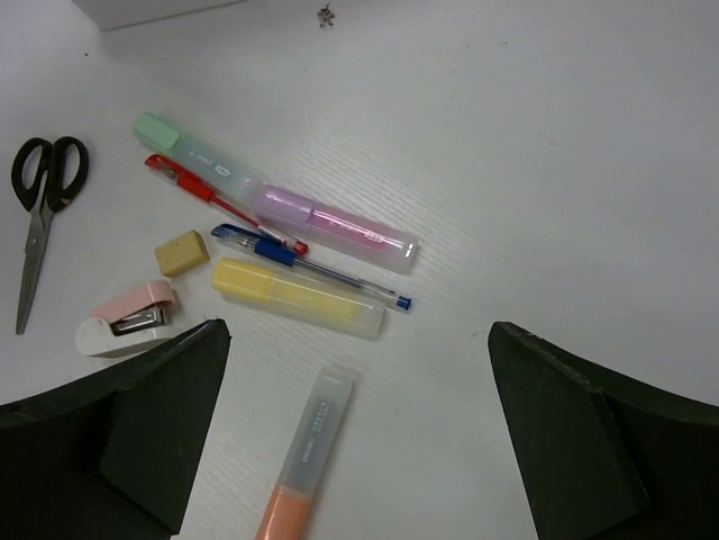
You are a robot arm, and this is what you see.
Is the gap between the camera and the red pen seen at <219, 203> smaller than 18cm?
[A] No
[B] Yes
A
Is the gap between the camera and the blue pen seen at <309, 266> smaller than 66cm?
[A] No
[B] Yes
B
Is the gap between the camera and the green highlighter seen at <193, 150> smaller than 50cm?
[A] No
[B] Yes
B
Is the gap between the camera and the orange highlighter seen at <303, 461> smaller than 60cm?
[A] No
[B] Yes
B
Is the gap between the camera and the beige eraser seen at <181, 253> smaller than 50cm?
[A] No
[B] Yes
B
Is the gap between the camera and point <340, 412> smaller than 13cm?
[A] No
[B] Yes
A
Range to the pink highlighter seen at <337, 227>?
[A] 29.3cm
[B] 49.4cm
A
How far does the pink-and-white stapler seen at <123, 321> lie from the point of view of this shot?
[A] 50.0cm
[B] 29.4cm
B
